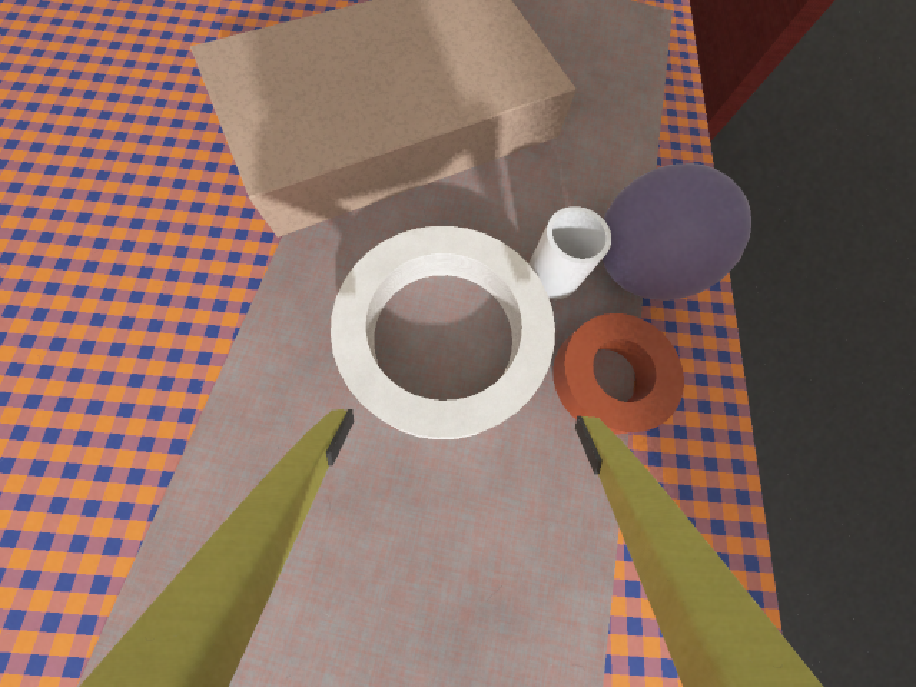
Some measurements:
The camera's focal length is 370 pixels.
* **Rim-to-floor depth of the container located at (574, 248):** 0.04 meters
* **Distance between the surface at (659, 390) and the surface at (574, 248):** 0.09 meters
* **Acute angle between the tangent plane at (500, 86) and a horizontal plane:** 0°
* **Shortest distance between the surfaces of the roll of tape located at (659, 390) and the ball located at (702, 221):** 0.01 meters
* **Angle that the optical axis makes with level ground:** 73°
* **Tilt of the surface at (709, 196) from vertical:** 82°
